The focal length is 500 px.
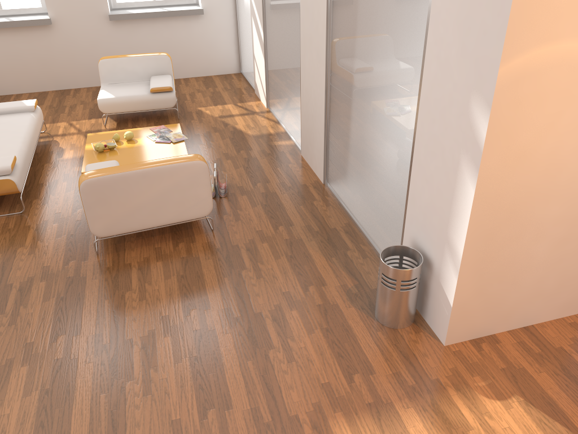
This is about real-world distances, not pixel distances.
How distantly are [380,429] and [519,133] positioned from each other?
1557 mm

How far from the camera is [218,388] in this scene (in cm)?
269

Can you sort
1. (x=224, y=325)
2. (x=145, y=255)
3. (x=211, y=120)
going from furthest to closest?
(x=211, y=120) > (x=145, y=255) > (x=224, y=325)

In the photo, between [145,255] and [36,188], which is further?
[36,188]

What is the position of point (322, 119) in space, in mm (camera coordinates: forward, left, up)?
(4419, -297, 860)

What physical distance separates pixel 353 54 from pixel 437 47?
1150 millimetres

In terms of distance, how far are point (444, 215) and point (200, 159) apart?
1829 millimetres

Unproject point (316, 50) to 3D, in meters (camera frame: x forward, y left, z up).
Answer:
(4.29, -0.23, 1.42)

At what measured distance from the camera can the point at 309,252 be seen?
12.3ft

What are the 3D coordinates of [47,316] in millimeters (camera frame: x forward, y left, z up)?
(3205, 1545, -638)

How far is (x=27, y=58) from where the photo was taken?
7110 millimetres

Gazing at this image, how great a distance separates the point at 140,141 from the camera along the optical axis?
17.3 feet

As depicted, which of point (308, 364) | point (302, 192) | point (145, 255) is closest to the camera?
point (308, 364)

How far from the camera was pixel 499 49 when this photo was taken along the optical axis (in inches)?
81.7

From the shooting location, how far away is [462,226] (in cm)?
255

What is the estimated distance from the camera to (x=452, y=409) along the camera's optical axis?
255 centimetres

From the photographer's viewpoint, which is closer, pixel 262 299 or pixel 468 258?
pixel 468 258

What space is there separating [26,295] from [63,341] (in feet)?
1.97

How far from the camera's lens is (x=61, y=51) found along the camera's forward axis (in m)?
7.18

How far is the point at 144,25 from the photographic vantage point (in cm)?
731

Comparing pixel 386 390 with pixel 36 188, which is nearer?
pixel 386 390

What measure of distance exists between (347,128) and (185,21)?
461 cm

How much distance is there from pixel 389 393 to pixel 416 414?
18 cm
